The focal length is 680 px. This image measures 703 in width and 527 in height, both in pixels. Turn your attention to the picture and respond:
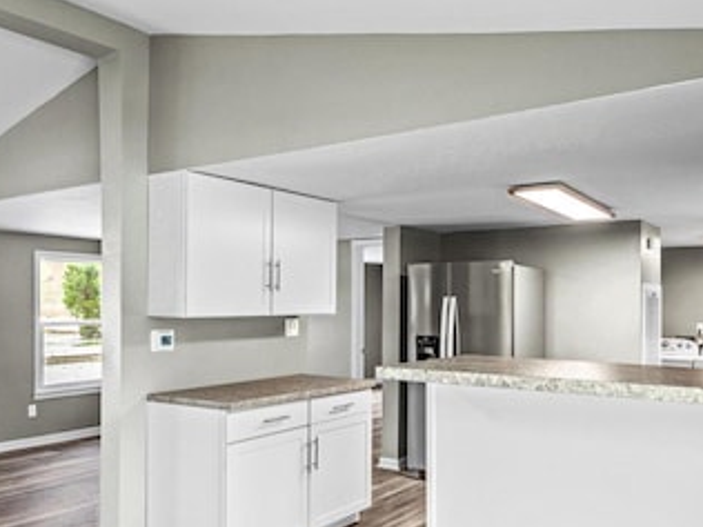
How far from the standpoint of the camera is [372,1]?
2307 mm

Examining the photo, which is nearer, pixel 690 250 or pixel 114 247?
pixel 114 247

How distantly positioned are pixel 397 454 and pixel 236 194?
2877 mm

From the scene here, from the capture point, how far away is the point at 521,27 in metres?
2.31

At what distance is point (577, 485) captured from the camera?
199cm

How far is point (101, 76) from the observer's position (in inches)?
143

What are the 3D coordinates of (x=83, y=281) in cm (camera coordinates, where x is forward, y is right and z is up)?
(719, -273, -20)

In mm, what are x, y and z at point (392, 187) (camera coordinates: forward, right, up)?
(3868, 242, 419)

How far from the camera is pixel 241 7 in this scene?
2.74m

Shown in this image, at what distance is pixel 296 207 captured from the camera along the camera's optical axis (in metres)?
4.15

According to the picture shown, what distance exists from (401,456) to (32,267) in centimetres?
401

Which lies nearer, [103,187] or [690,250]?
[103,187]

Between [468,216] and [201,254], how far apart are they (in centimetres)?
238

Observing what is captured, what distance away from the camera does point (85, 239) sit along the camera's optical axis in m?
7.29

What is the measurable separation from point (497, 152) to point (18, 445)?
5.66 metres

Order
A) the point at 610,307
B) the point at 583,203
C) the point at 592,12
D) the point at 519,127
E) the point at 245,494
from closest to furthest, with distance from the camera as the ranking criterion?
the point at 592,12 → the point at 519,127 → the point at 245,494 → the point at 583,203 → the point at 610,307

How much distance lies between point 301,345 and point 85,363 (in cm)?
362

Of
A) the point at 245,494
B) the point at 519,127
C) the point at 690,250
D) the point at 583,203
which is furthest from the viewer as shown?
the point at 690,250

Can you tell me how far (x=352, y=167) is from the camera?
3324mm

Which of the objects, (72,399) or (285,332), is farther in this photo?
(72,399)

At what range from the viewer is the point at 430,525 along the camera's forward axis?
2279 mm

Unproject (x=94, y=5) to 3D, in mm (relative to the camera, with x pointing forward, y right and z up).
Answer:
(3119, -1102, 1108)

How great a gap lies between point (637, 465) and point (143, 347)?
8.43 ft
